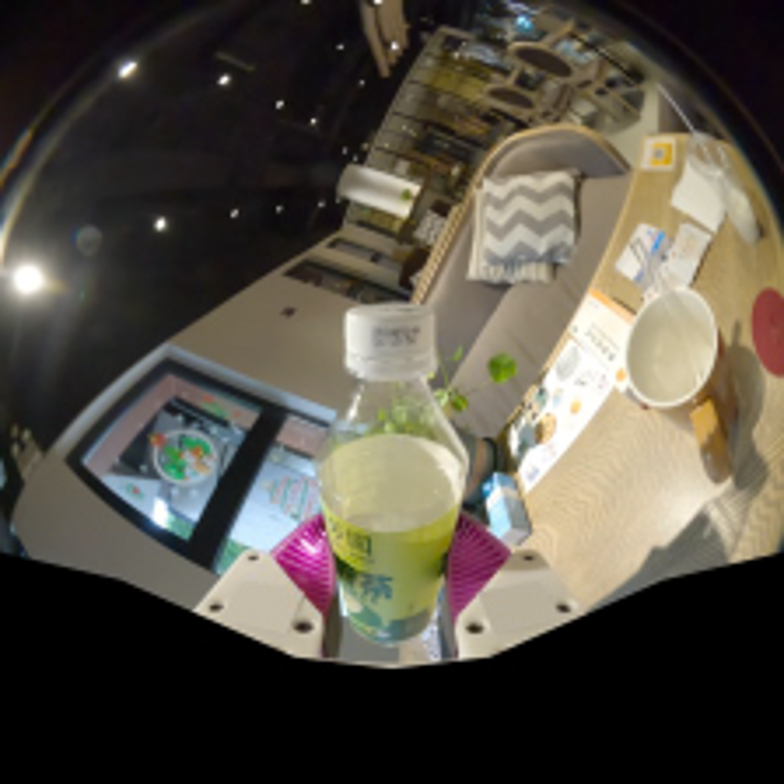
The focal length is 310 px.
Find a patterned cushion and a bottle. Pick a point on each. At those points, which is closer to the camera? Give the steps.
Patterned cushion: pixel (523, 225), depth ≈ 90.0 cm
Bottle: pixel (390, 470), depth ≈ 8.7 cm
Comparison: 8.7 < 90.0
Closer to the camera: bottle
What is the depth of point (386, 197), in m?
4.348
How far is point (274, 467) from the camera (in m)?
1.568
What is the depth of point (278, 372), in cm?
203.9
